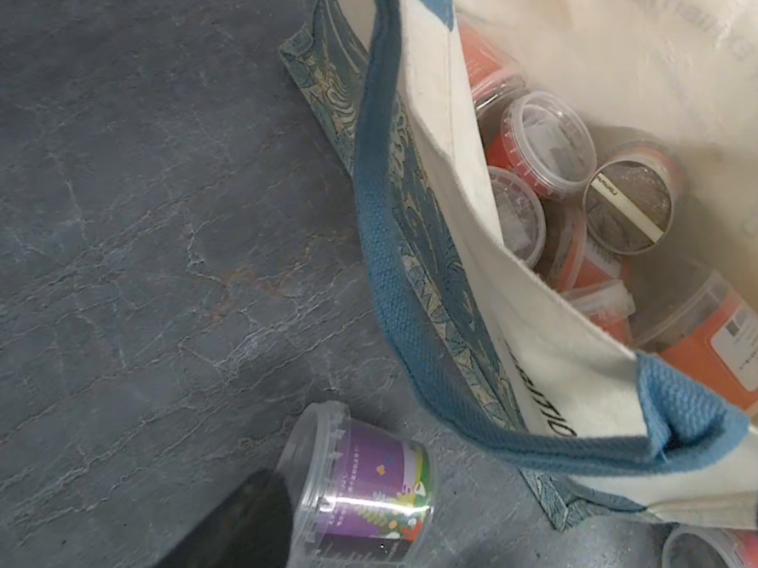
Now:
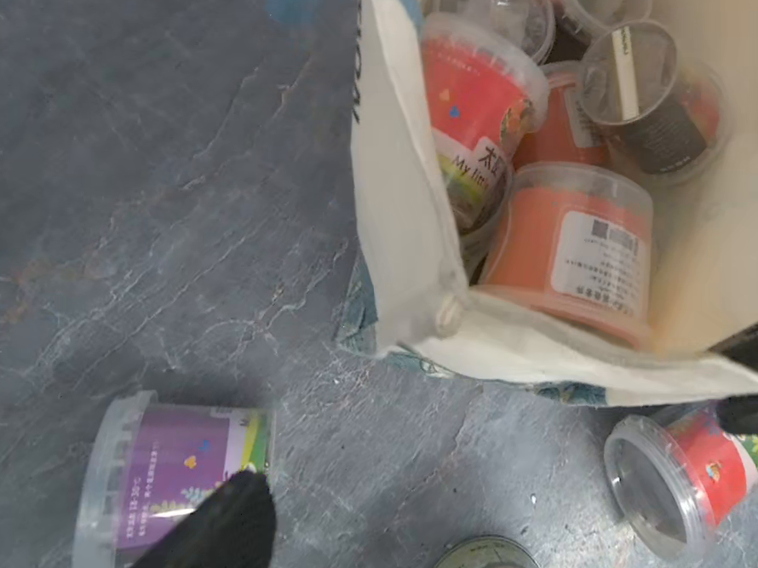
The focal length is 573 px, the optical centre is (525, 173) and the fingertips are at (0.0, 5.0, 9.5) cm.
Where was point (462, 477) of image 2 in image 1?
[545, 544]
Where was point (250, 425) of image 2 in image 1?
[417, 451]
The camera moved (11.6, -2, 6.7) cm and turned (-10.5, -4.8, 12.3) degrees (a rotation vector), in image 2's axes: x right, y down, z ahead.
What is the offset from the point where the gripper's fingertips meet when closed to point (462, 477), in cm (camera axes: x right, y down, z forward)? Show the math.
Match in image 1: (545, 544)
Lens distortion: small
Without the rotation = (545, 544) rotated by (10.5, 4.8, -12.3) degrees = (651, 397)
Disparity in x = 651 - 462 = 189 px
Pixels from centre = 651 - 525 = 126 px
Depth = (focal length × move right - pixels from centre × move ahead) / disparity = (573 × 11.6 - 126 × 6.7) / 189 = (6646.8 - 844.2) / 189 = 5802.6 / 189 = 30.7 cm
Right of the camera ≈ -3.4 cm
Down from the camera ≈ 15.3 cm
From the fingertips = (right, down, depth) - fingertips = (-3.4, 15.3, 30.7) - (0.0, 5.0, 9.5) = (-3.4, 10.3, 21.2) cm
Is that point where the fingertips would close? no
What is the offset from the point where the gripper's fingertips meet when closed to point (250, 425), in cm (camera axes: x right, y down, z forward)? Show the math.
Match in image 1: (417, 451)
Lens distortion: small
Without the rotation = (417, 451) rotated by (10.5, 4.8, -12.3) degrees = (518, 340)
Disparity in x = 518 - 250 = 268 px
Pixels from centre = 518 - 525 = -7 px
Depth = (focal length × move right - pixels from centre × move ahead) / disparity = (573 × 11.6 - (-7) × 6.7) / 268 = (6646.8 - (-46.9)) / 268 = 6693.7 / 268 = 25.0 cm
Right of the camera ≈ -12.0 cm
Down from the camera ≈ 10.3 cm
From the fingertips = (right, down, depth) - fingertips = (-12.0, 10.3, 25.0) - (0.0, 5.0, 9.5) = (-12.0, 5.3, 15.5) cm
Is that point where the fingertips would close? no
